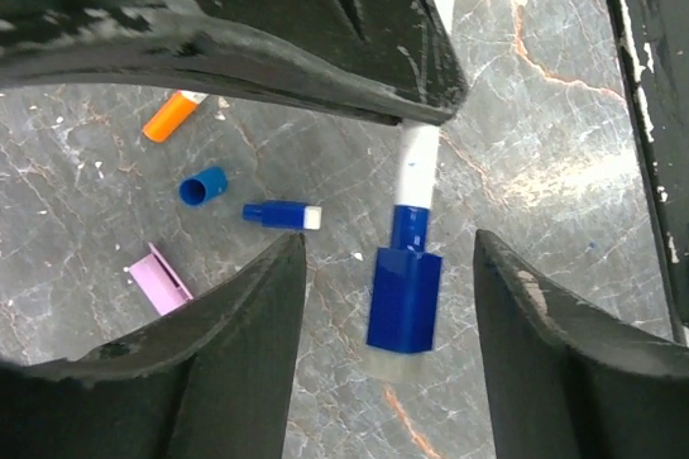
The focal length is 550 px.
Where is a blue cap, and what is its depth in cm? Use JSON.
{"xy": [206, 186], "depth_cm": 27.1}
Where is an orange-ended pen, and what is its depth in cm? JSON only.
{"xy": [157, 124], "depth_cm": 28.6}
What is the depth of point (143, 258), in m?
0.288
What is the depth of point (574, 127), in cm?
29.1
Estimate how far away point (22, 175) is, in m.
0.302
